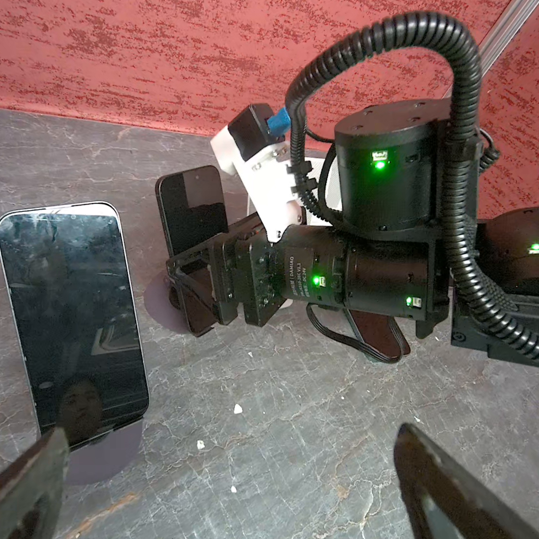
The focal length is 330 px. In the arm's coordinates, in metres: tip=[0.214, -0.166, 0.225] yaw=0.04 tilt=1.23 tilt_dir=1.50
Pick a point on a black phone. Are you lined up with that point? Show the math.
Black phone: at (191, 197)
Going straight down, the gripper lands at: (145, 535)
Gap right in the picture ≈ -0.008 m (measured parallel to the ground, though from here the point appears right of the landing spot)
Gap up in the picture ≈ 0.221 m
Picture right, in the arm's axes = (cos(yaw), sin(yaw)) = (cos(0.04), sin(0.04)) = (0.999, 0.040)
Picture up, in the arm's axes = (-sin(yaw), cos(yaw)) = (-0.040, 0.999)
Move = gap right × picture right + gap up × picture up = -0.008 × (0.999, 0.040) + 0.221 × (-0.040, 0.999) = (-0.017, 0.220) m
Goal = tip + move = (0.214, -0.166) + (-0.017, 0.220) = (0.197, 0.054) m
Distance to move = √((-0.017)² + 0.220²) = 0.221 m
Lined up (within 0.02 m)? 0.221 ≥ 0.02, so no
